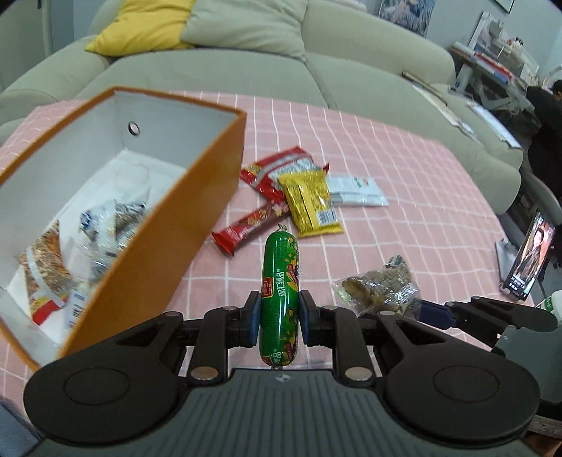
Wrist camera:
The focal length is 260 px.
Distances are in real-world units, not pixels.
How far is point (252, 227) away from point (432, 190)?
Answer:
37.6 cm
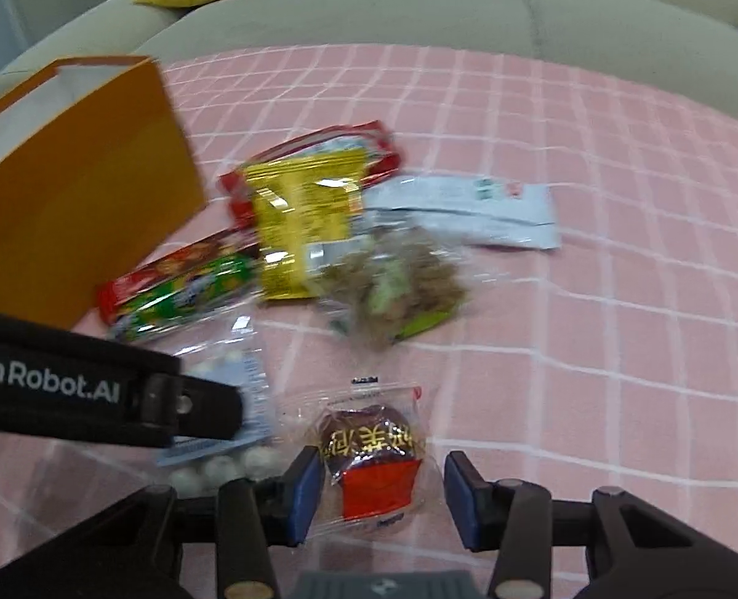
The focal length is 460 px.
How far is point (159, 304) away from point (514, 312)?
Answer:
18.1 cm
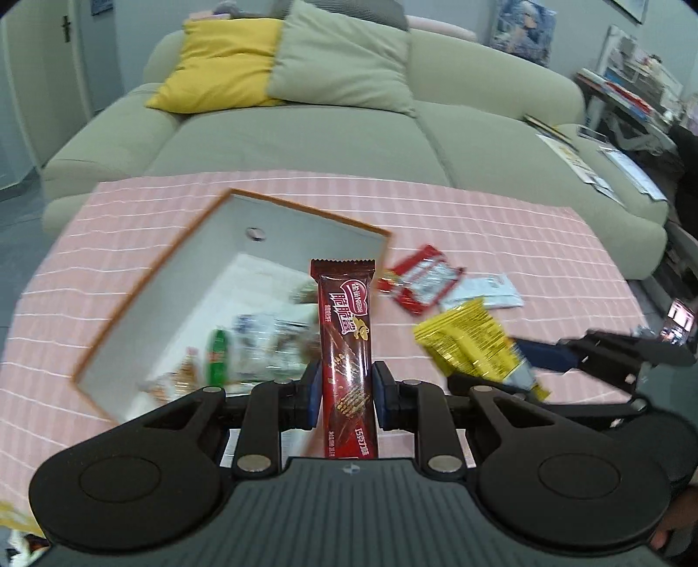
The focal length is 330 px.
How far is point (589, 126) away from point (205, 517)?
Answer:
192.3 cm
